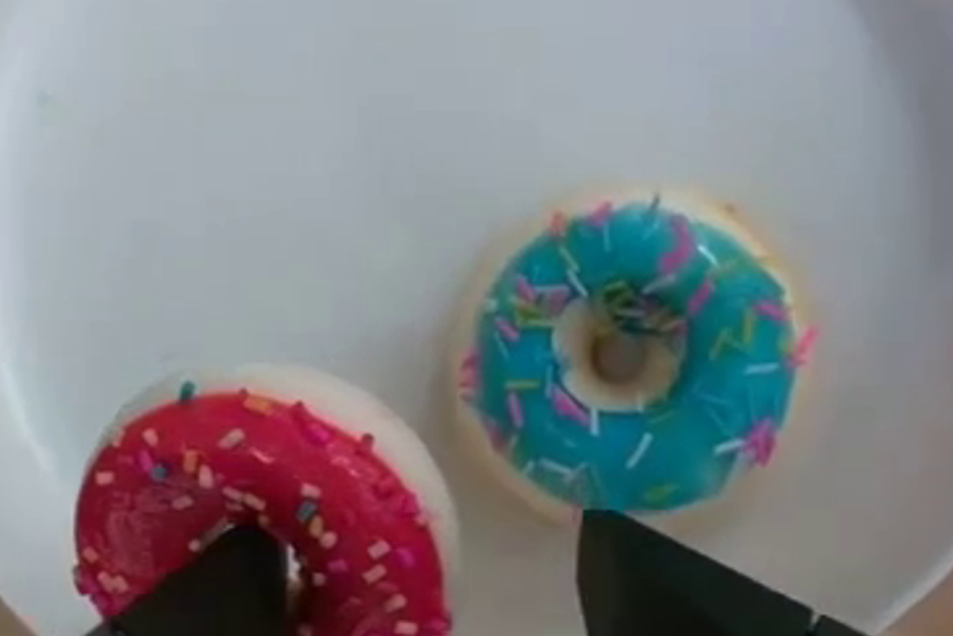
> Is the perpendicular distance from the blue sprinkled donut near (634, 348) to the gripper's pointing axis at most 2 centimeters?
No
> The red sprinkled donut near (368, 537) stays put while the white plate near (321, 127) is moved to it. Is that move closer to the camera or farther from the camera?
Closer
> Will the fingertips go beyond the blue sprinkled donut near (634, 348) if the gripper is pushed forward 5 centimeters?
Yes
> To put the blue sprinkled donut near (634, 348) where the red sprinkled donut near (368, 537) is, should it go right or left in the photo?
Left
